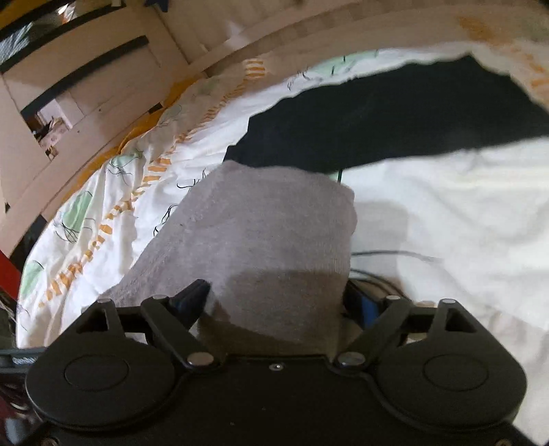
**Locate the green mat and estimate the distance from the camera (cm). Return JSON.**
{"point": null, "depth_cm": null}

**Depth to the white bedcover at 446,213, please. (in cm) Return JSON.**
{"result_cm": 14.5}

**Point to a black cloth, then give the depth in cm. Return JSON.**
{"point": [395, 113], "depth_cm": 23.9}

